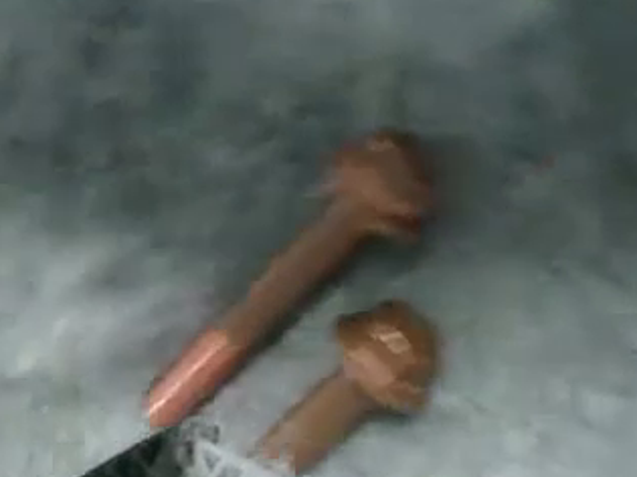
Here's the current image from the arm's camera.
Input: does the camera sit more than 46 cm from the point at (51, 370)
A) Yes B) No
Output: B) No
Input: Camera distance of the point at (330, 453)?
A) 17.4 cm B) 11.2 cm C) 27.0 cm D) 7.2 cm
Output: A) 17.4 cm
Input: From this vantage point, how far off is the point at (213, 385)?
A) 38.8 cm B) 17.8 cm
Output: B) 17.8 cm
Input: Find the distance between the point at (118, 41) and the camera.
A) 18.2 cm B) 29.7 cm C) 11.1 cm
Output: A) 18.2 cm
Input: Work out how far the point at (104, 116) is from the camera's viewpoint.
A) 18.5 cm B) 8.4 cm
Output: A) 18.5 cm
